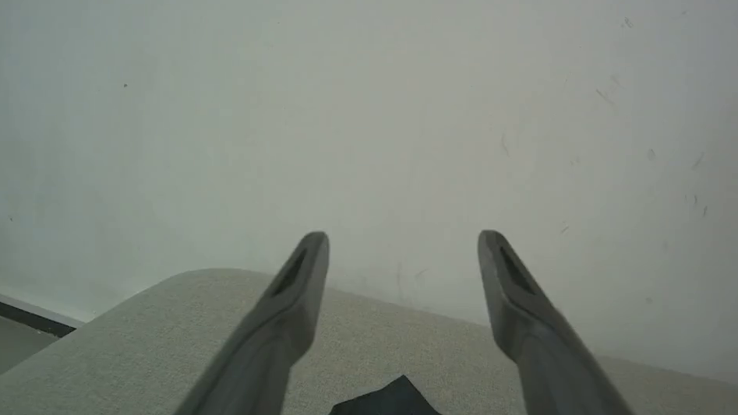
point column 386, row 182 distance to camera: 60.5 cm
further back: point column 354, row 285 or point column 393, row 37: point column 354, row 285
closer to camera (point column 577, row 263 vs point column 615, row 120): point column 615, row 120
